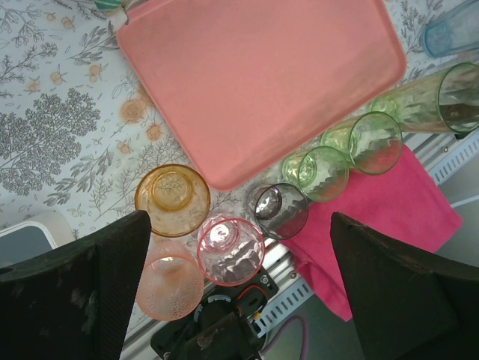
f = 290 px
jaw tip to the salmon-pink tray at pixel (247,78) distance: 0.318 m
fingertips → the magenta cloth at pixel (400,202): 0.401 m
